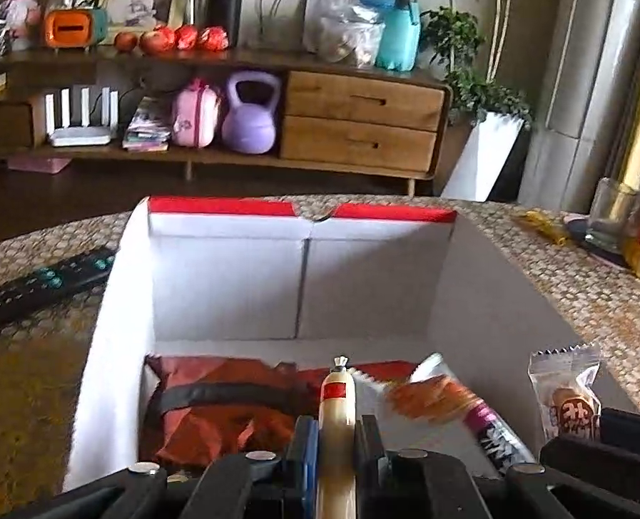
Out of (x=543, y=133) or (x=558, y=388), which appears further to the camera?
(x=543, y=133)

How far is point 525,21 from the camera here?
64.22 inches

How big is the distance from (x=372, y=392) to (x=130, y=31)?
1.735 meters

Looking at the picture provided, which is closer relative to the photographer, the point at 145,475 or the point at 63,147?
the point at 145,475

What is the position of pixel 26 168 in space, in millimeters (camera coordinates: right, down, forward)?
(-1054, -343, 1708)

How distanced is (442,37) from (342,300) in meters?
1.544

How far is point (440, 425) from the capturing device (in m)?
0.200

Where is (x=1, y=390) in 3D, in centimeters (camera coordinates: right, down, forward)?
(-20.3, 7.9, 29.0)

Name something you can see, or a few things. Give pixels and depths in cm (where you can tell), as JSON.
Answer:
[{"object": "glossy red-orange bag", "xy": [225, 403], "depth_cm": 25.3}, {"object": "black remote control", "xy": [26, 297], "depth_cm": 35.6}, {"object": "sausage stick", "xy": [336, 454], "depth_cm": 12.0}, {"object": "open box", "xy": [491, 297], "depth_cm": 30.8}, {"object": "transparent wrapped snack", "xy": [440, 397]}]

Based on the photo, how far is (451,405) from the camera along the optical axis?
0.201 m

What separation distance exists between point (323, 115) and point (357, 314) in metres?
1.316

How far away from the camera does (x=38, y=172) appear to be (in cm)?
171.5

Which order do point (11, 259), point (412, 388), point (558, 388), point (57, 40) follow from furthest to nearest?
point (57, 40), point (11, 259), point (412, 388), point (558, 388)

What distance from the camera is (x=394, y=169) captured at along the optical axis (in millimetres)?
1703

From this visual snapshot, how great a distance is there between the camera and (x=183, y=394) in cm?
25.8

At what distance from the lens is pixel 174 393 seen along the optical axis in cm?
25.9

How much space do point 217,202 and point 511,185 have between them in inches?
70.07

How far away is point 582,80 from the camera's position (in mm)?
1543
